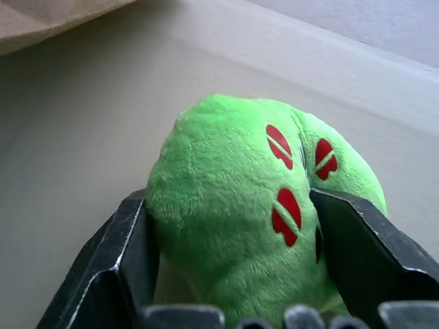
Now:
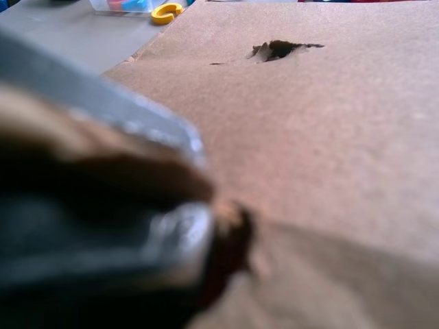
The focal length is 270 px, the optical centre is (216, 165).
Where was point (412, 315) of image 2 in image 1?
out of view
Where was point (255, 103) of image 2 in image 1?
out of view
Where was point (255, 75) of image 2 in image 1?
out of view
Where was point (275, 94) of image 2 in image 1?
out of view
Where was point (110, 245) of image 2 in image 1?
on the gripper
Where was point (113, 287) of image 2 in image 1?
on the gripper
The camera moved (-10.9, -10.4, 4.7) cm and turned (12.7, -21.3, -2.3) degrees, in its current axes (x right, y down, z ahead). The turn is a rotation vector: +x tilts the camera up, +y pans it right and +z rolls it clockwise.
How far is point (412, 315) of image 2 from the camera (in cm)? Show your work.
In image 1: out of view, so can't triangulate
Estimated depth ≈ 6.9 cm
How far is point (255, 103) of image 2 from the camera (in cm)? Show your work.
In image 1: out of view, so can't triangulate
Estimated depth ≈ 9.9 cm
